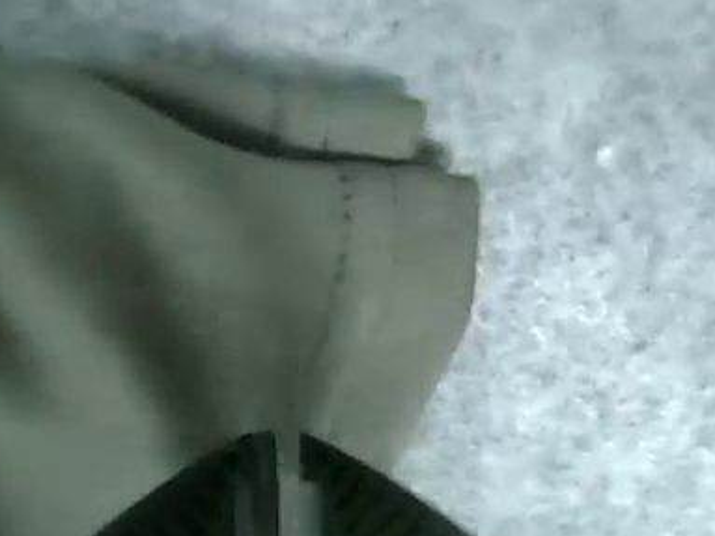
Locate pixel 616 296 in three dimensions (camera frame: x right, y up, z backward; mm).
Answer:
(38, -4, -125)

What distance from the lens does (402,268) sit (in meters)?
0.111

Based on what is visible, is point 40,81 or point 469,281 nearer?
point 40,81

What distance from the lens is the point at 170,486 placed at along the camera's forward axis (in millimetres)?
113

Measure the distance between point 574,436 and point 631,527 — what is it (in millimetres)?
26

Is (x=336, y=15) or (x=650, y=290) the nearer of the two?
(x=336, y=15)

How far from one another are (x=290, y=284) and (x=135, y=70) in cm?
3.3

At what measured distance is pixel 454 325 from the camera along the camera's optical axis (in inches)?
4.75

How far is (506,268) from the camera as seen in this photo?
0.122 meters

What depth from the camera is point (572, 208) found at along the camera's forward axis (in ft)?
0.385

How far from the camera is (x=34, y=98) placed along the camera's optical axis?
0.318 feet

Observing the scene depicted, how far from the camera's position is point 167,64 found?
0.340ft

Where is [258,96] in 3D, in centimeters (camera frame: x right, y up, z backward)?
(-1.2, 2.1, -10.4)

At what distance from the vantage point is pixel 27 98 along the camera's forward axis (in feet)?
0.317

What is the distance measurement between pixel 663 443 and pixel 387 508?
0.055 m

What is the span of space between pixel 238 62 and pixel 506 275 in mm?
48

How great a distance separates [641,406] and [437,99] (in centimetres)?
6.2

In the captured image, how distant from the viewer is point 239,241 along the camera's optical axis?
0.351 feet

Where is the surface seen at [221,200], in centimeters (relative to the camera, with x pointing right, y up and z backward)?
(-1.7, 0.8, -10.4)
